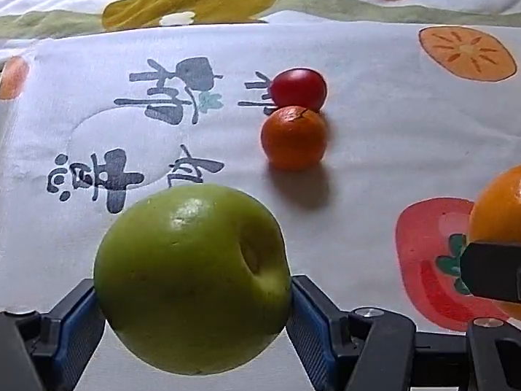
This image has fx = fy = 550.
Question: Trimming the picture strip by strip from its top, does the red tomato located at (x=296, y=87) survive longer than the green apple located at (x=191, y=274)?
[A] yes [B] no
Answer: [B] no

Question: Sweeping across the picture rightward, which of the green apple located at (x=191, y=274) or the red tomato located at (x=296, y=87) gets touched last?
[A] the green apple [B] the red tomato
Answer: [B] the red tomato

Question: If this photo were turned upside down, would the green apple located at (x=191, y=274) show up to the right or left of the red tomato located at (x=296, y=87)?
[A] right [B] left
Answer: [A] right

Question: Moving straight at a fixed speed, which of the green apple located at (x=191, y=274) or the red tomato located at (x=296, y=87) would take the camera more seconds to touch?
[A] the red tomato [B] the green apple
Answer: [A] the red tomato

